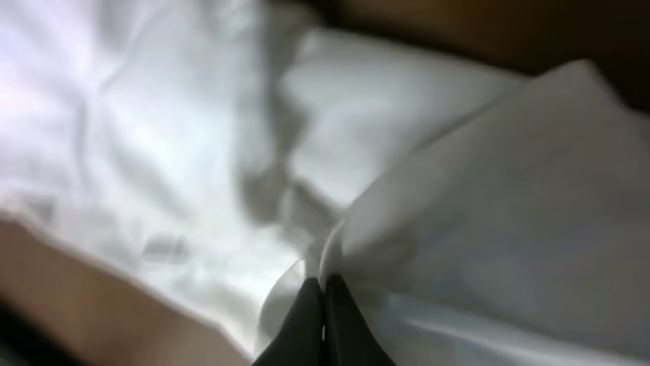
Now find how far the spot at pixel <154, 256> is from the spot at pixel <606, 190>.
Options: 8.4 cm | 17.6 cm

17.6 cm

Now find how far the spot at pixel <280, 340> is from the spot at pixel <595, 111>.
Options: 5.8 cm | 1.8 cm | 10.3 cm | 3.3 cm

10.3 cm

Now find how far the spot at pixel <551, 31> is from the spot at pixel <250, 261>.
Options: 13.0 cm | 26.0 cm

13.0 cm

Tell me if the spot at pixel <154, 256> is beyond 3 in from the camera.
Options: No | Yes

Yes

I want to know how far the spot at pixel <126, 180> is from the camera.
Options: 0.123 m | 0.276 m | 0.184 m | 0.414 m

0.123 m

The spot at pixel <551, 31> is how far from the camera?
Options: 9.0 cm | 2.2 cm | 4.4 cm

9.0 cm

